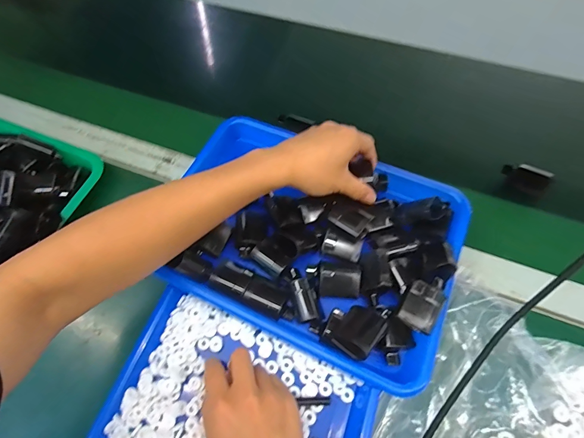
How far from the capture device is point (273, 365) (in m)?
0.386

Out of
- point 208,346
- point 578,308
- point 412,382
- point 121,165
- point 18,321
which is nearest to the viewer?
point 18,321

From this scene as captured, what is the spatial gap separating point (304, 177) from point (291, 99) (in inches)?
46.55

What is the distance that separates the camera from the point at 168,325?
0.389 metres

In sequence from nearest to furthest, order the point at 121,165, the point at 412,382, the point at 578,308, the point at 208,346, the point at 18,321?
the point at 18,321 < the point at 412,382 < the point at 208,346 < the point at 578,308 < the point at 121,165

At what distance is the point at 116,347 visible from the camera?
1.352 feet

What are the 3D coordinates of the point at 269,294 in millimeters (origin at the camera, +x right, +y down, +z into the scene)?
(-25, 79, 370)

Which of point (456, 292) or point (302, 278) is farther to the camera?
point (456, 292)

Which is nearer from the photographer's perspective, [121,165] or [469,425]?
[469,425]

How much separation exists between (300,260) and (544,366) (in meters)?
0.257

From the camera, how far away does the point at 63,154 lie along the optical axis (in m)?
0.476

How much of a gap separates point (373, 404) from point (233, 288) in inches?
7.02

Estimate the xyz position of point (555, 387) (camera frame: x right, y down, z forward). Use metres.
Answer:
(0.257, 0.165, 0.374)

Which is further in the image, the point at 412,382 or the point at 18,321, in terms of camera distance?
the point at 412,382

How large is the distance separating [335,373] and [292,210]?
188 mm

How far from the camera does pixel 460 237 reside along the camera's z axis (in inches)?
16.36

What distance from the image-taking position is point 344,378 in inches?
15.01

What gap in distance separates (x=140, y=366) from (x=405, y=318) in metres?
0.276

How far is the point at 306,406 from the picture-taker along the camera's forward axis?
1.202 feet

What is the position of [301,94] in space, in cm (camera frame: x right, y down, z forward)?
(3.3, -49.0, 140.1)

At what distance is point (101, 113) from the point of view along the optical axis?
583mm

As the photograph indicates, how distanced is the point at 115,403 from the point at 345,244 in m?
0.289

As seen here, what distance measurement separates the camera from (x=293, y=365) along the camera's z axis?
1.266 ft
